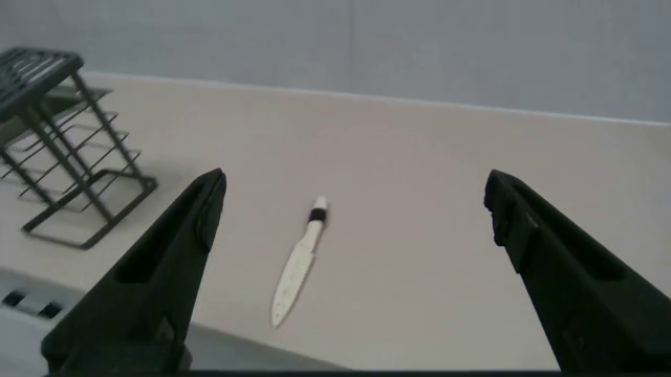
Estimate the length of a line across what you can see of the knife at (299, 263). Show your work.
Physical size ≈ 17.9 cm
Opposite edges: (272, 325), (327, 201)
Size in pixels = sqrt((327 - 272)^2 + (325 - 201)^2) = 136 px
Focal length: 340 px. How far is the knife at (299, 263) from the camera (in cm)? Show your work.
Distance = focal length * physical size / size in pixels = 340 * 17.9 / 136 = 44.7 cm
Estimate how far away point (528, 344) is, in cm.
34.4
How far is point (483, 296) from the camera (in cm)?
38.3
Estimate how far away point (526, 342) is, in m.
0.344
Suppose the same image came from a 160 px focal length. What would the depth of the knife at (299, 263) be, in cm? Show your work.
Distance = focal length * physical size / size in pixels = 160 * 17.9 / 136 = 21.1 cm
